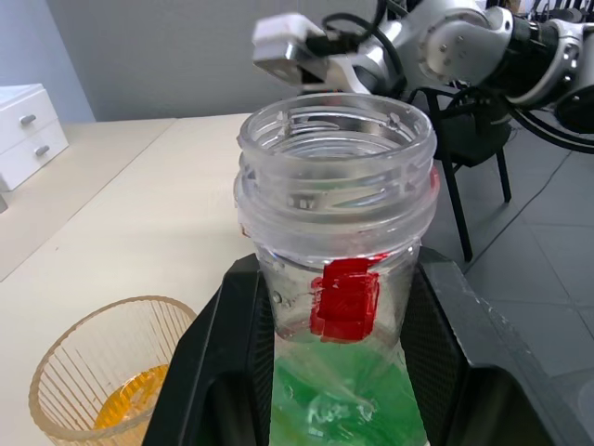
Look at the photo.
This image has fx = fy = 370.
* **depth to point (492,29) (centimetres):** 26
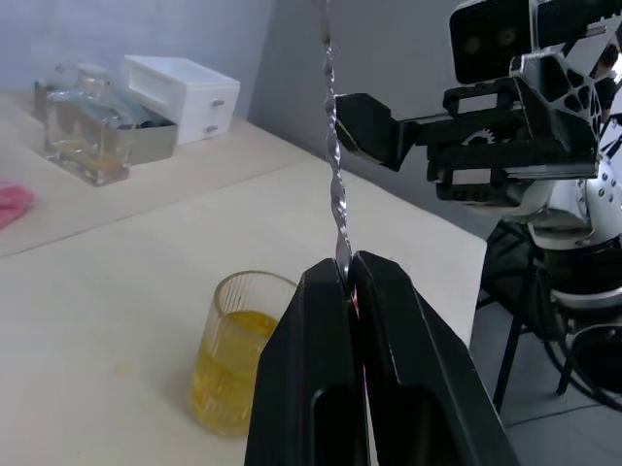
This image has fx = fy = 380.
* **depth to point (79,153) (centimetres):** 45
